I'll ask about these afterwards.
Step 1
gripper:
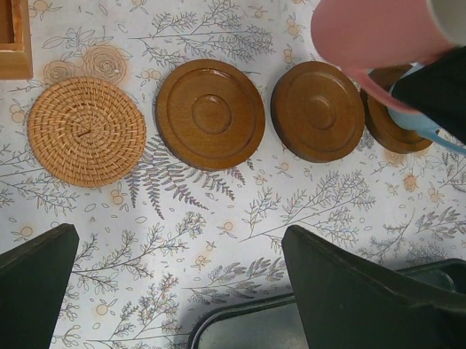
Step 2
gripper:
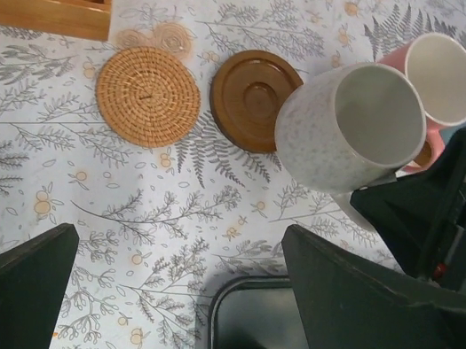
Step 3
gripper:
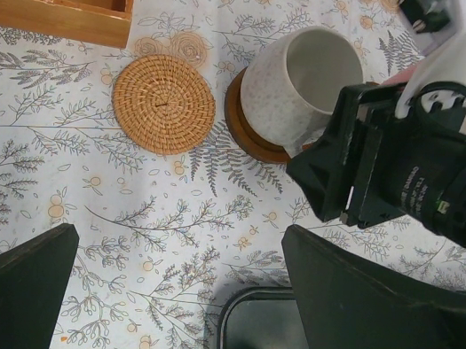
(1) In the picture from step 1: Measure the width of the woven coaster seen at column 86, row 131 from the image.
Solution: 0.099m
